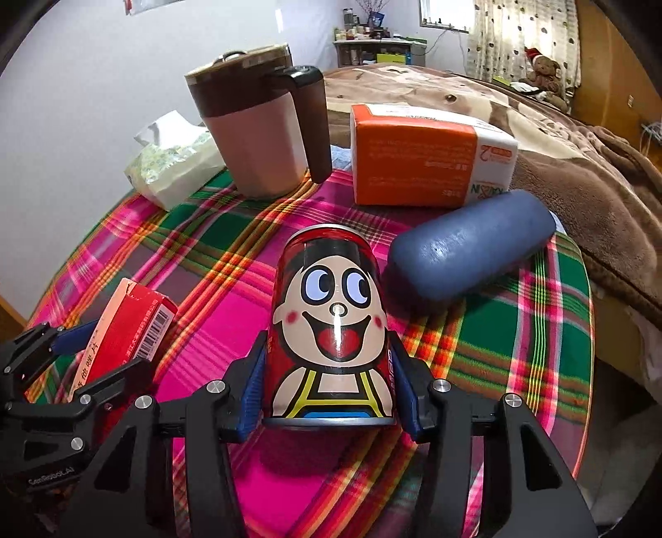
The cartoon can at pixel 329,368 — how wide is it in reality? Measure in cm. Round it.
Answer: Probably around 5 centimeters.
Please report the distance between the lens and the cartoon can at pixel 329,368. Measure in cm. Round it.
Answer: The depth is 8 centimeters.
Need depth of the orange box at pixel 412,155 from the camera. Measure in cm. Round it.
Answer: I'd say 15 centimeters.
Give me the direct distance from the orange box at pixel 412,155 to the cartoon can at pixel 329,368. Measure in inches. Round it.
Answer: Roughly 6 inches.
